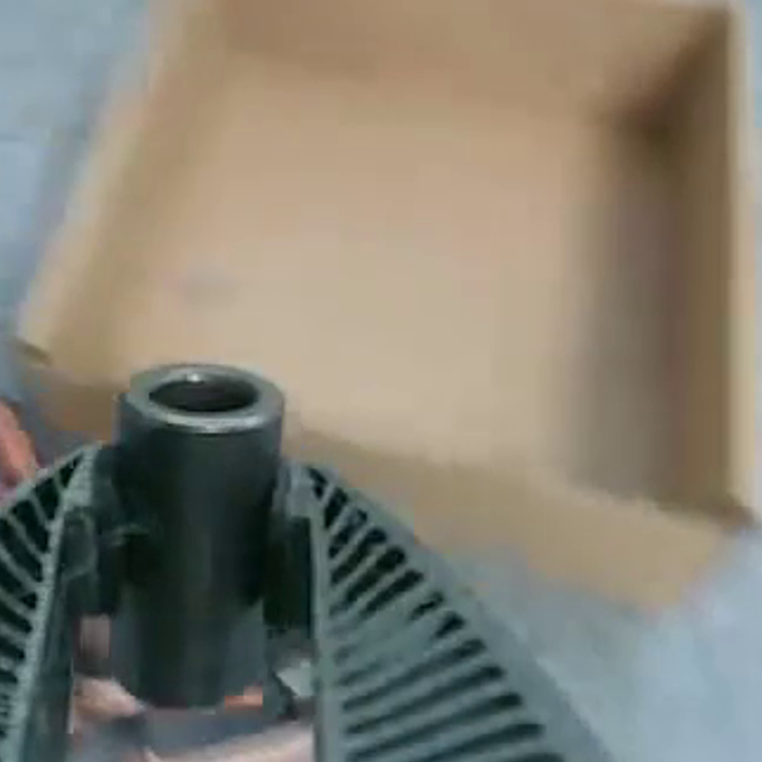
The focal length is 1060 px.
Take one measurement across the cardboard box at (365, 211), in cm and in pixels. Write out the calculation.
True span ≈ 15.3 cm
Edges: (97, 136), (753, 321)
Span in the image = √((753 − 97)² + (321 − 136)²) = 682 px
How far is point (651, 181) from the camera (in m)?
0.313
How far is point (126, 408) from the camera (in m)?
0.118
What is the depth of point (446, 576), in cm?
10.2
